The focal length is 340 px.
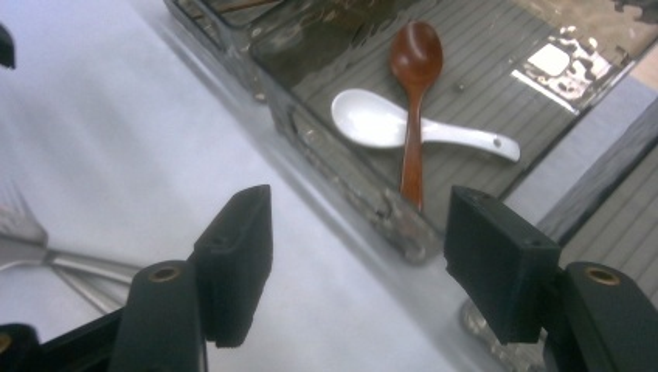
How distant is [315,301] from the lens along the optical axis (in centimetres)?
20.9

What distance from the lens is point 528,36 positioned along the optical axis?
285 mm

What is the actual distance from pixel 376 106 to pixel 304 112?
8.3 cm

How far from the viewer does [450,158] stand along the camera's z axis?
0.241 m

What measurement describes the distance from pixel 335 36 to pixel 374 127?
0.240 ft

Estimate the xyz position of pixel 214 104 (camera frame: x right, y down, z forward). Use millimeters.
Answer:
(-91, -65, 269)

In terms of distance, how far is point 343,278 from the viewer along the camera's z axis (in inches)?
8.40

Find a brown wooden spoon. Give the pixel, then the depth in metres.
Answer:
(416, 84), 0.248 metres

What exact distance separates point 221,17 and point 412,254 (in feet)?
0.599

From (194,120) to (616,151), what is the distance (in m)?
0.313

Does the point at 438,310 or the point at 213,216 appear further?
the point at 213,216

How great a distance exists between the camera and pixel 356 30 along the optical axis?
254 millimetres

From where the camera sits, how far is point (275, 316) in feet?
0.675

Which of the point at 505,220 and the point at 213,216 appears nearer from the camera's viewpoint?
the point at 505,220

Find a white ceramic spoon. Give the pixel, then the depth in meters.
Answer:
[387, 124], 0.238 meters

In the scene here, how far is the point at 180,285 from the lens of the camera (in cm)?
6.2

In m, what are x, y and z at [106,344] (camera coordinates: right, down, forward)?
(-0.041, 0.029, 0.062)

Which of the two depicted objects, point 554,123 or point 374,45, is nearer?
point 554,123

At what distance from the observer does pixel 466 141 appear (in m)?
0.231
